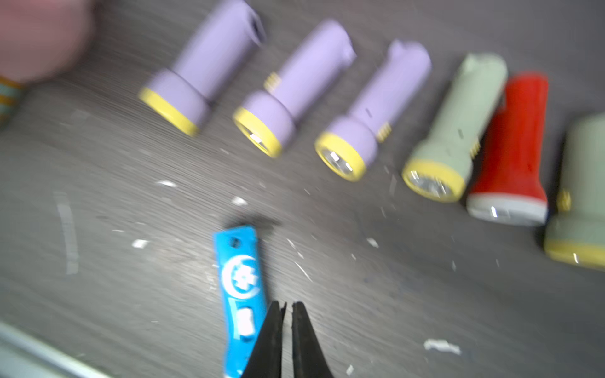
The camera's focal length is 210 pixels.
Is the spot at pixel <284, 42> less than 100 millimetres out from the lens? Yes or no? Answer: No.
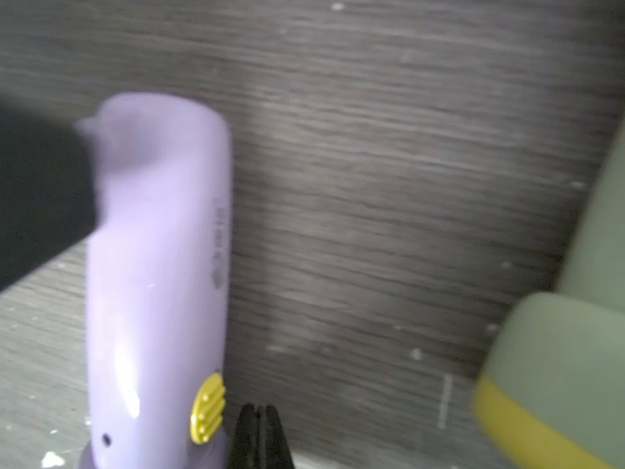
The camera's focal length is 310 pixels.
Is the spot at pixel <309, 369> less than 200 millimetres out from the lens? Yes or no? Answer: Yes.
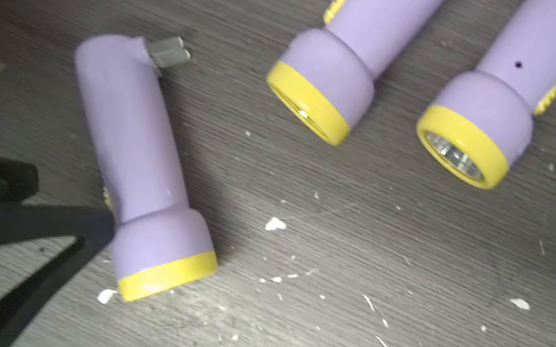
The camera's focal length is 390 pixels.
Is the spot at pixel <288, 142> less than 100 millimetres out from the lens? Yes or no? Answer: No.
